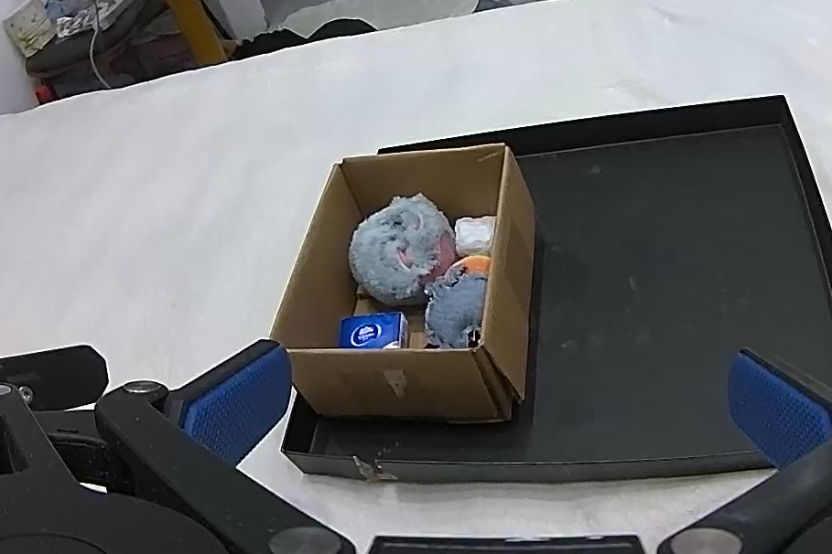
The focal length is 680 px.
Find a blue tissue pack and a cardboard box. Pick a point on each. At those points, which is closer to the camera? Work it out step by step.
Blue tissue pack: at (384, 330), depth ≈ 50.6 cm
Cardboard box: at (415, 379), depth ≈ 42.7 cm
Comparison: 42.7 < 50.6
Closer: cardboard box
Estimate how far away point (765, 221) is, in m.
0.55
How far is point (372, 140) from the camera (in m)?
0.78
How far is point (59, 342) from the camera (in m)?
0.63
